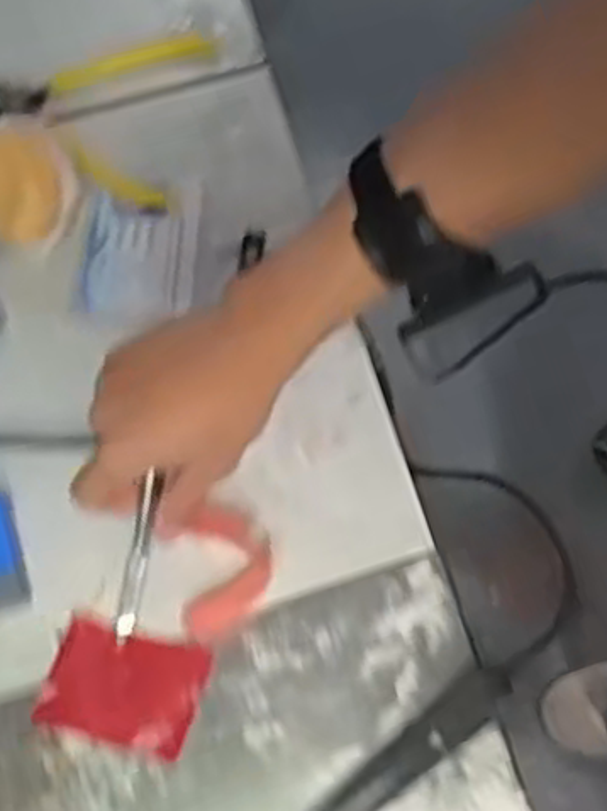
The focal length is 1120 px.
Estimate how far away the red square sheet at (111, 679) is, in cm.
57.2
